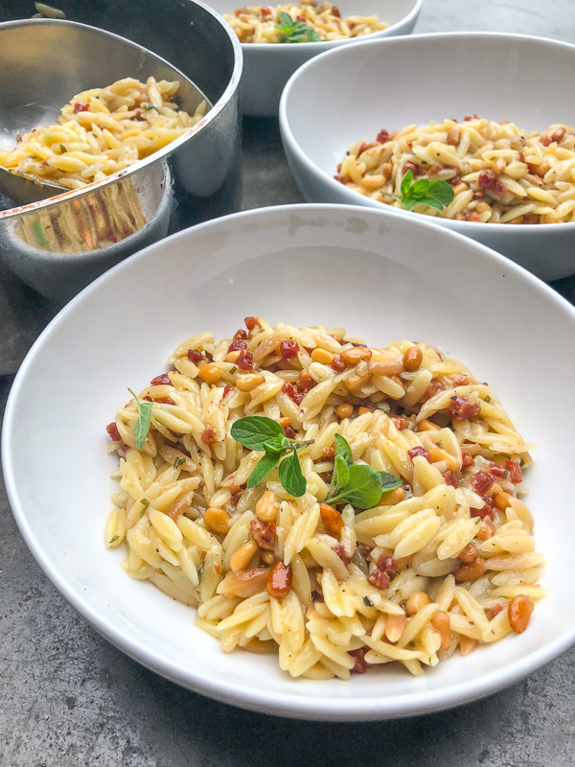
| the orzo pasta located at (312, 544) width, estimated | 0.15 meters. |
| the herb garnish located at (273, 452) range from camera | 0.30 meters. |
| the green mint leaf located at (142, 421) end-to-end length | 0.02 meters. |
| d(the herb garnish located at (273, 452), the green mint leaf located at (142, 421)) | 0.05 meters. |
